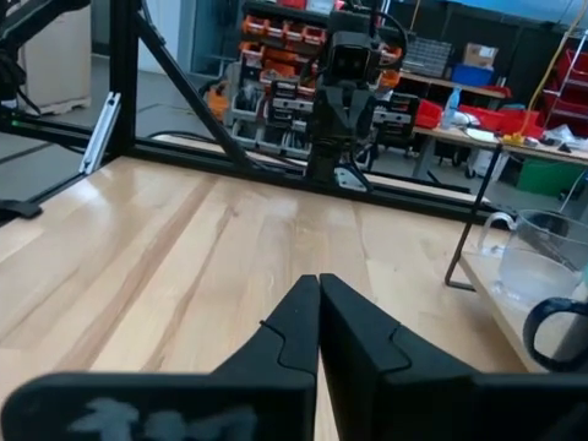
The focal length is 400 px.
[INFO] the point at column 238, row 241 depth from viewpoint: 492 millimetres
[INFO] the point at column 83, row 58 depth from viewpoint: 3950 millimetres
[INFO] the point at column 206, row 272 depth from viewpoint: 417 millimetres
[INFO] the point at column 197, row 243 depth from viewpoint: 469 millimetres
